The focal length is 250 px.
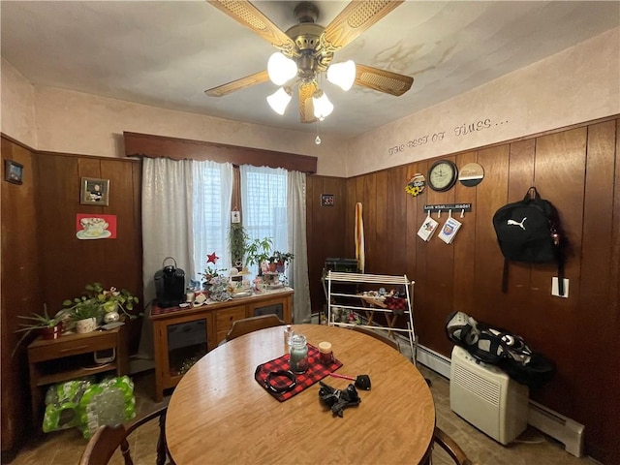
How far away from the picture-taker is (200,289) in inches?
97.9

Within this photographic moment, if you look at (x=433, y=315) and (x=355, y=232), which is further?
(x=355, y=232)

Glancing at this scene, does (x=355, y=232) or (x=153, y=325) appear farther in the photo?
(x=355, y=232)

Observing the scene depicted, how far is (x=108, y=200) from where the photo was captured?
224 centimetres

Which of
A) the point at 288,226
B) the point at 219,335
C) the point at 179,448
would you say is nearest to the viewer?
the point at 179,448

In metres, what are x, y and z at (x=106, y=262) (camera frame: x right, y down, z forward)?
(-1.82, 0.26, 2.27)

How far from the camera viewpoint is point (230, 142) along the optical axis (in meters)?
2.74

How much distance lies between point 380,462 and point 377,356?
0.65m

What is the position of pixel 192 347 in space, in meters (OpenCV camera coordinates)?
(-1.09, 1.06, 2.35)

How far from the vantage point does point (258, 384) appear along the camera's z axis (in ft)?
3.93

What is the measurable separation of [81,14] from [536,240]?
2934 millimetres

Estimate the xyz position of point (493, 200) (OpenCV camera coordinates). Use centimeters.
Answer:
(143, -25, 198)

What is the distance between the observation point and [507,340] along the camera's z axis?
5.79 feet

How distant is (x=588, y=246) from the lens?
1549 mm

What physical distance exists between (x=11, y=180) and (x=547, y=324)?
371 centimetres

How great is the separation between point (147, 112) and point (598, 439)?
4115 millimetres

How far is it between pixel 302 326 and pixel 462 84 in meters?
2.25

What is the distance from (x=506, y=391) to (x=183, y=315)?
7.83 ft

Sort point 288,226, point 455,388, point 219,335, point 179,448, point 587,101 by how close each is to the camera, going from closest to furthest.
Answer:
point 179,448 < point 587,101 < point 455,388 < point 219,335 < point 288,226

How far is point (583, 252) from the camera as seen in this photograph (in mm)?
1566

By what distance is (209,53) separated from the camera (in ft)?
5.37

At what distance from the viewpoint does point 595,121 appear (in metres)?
1.50

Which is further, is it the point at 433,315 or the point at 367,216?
the point at 367,216
